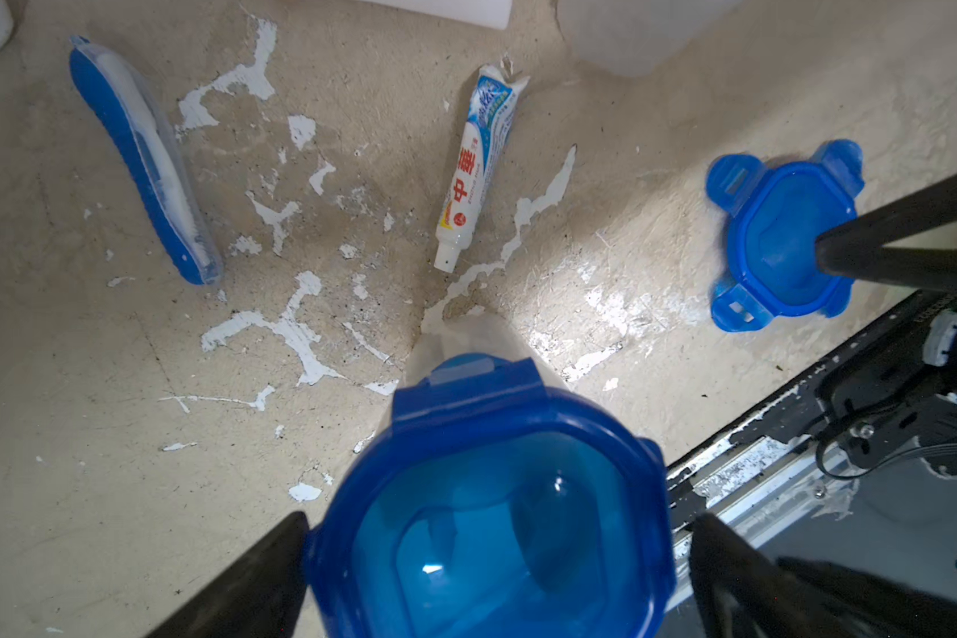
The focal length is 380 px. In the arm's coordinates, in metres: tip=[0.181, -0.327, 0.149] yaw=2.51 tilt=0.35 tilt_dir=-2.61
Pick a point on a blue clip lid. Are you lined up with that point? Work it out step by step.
Blue clip lid: at (496, 515)
Spot straight below the gripper: (502, 537)
Offset right in the image ≈ -0.003 m
Offset up in the image ≈ 0.013 m
Image right, in the arm's axes = (cos(yaw), sin(yaw)) = (cos(2.51), sin(2.51)) = (-0.807, 0.590)
Image up, in the arm's axes = (-sin(yaw), cos(yaw)) = (-0.590, -0.807)
Move = offset right * image right + offset up * image up = -0.003 * (-0.807, 0.590) + 0.013 * (-0.590, -0.807) = (-0.005, -0.012) m
Target = tip + move = (0.181, -0.327) + (-0.005, -0.012) = (0.176, -0.339) m
Length of the move = sqrt((-0.005)^2 + (-0.012)^2) = 0.013 m
Lined up (within 0.02 m)? 0.013 < 0.02, so yes
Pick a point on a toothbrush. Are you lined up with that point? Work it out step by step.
Toothbrush: at (143, 160)
Spot straight below the gripper: (502, 537)
Offset right in the image ≈ -0.149 m
Offset up in the image ≈ 0.108 m
Image right, in the arm's axes = (cos(yaw), sin(yaw)) = (cos(2.51), sin(2.51)) = (-0.807, 0.590)
Image up, in the arm's axes = (-sin(yaw), cos(yaw)) = (-0.590, -0.807)
Move = offset right * image right + offset up * image up = -0.149 * (-0.807, 0.590) + 0.108 * (-0.590, -0.807) = (0.057, -0.175) m
Target = tip + move = (0.181, -0.327) + (0.057, -0.175) = (0.238, -0.502) m
Length of the move = sqrt(0.057^2 + (-0.175)^2) = 0.184 m
Lined up (within 0.02 m)? 0.184 >= 0.02, so no
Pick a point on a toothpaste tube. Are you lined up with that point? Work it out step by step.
Toothpaste tube: at (475, 172)
Spot straight below the gripper: (502, 537)
Offset right in the image ≈ 0.003 m
Offset up in the image ≈ 0.105 m
Image right, in the arm's axes = (cos(yaw), sin(yaw)) = (cos(2.51), sin(2.51)) = (-0.807, 0.590)
Image up, in the arm's axes = (-sin(yaw), cos(yaw)) = (-0.590, -0.807)
Move = offset right * image right + offset up * image up = 0.003 * (-0.807, 0.590) + 0.105 * (-0.590, -0.807) = (-0.064, -0.083) m
Target = tip + move = (0.181, -0.327) + (-0.064, -0.083) = (0.117, -0.410) m
Length of the move = sqrt((-0.064)^2 + (-0.083)^2) = 0.105 m
Lined up (within 0.02 m)? 0.105 >= 0.02, so no
